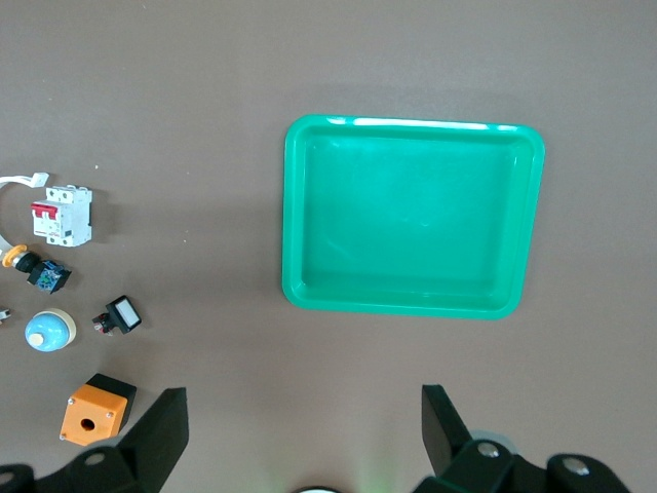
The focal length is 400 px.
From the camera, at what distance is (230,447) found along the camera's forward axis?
2.162ft

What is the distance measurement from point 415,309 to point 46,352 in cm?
58.8

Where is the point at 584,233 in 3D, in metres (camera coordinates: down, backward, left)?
(-0.020, -0.543, -0.350)

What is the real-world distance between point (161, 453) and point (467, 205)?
49.6cm

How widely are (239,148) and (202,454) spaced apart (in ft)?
1.667

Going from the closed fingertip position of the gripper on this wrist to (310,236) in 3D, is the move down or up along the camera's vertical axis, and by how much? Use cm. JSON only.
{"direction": "up", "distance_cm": 7.6}

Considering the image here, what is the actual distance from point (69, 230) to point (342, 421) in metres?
0.491

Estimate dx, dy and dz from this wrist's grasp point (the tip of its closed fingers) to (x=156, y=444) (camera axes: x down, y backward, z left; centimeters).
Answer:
(0.1, 4.2, 4.3)

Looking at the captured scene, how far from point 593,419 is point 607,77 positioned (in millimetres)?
499

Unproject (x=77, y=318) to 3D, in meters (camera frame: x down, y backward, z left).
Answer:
(0.111, -0.617, 0.398)

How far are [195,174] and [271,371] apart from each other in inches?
12.53

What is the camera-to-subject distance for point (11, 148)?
0.558 meters

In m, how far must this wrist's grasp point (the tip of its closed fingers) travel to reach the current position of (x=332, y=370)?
0.469

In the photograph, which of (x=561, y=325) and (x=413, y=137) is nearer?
(x=413, y=137)

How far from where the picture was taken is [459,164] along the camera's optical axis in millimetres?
530

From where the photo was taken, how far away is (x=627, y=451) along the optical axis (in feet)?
2.039

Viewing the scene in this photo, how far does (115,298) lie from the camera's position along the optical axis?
0.606 m

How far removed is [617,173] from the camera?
0.522 m

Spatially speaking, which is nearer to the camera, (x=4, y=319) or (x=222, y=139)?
(x=222, y=139)

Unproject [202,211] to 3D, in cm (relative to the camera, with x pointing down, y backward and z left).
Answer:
(-5.3, -56.5, 18.3)

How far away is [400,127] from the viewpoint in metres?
0.506

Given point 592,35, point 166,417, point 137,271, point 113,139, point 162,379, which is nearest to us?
point 166,417

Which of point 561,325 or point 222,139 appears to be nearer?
point 222,139

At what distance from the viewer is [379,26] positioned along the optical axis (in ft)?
1.626

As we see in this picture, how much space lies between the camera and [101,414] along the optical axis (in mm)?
577

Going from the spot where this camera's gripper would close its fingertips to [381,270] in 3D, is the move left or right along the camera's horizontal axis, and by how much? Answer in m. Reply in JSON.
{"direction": "right", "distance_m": 0.083}

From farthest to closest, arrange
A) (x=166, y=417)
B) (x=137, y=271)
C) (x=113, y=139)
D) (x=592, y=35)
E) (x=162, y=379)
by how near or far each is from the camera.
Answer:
(x=162, y=379), (x=137, y=271), (x=113, y=139), (x=592, y=35), (x=166, y=417)
